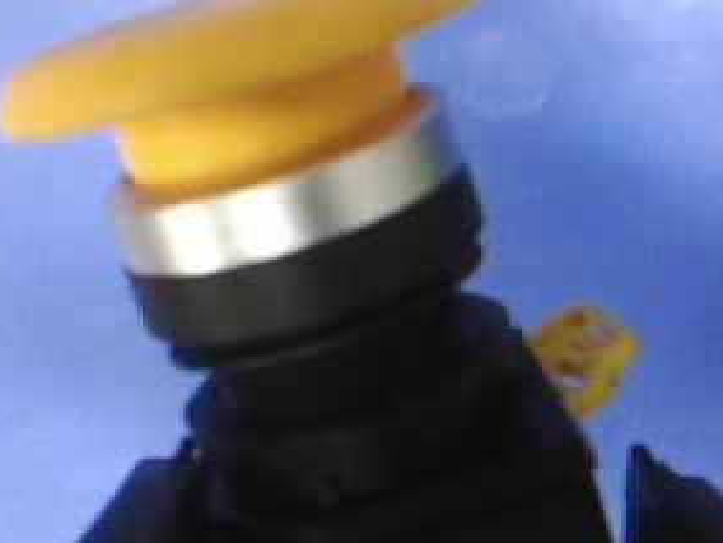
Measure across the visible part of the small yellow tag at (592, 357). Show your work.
Real size ≈ 1.1 cm
Endpoints: (564, 310), (613, 391)
Size in the image = √((613 − 564)² + (391 − 310)²) = 95 px
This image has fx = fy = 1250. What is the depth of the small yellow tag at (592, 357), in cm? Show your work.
Depth = focal length × real size ÷ size in the image = 1250 × 1.1 ÷ 95 = 14.5 cm
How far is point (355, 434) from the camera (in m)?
0.103
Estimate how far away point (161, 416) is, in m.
0.188
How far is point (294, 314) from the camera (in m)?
0.100
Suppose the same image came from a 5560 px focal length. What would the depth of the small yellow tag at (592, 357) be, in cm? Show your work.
Depth = focal length × real size ÷ size in the image = 5560 × 1.1 ÷ 95 = 64.4 cm
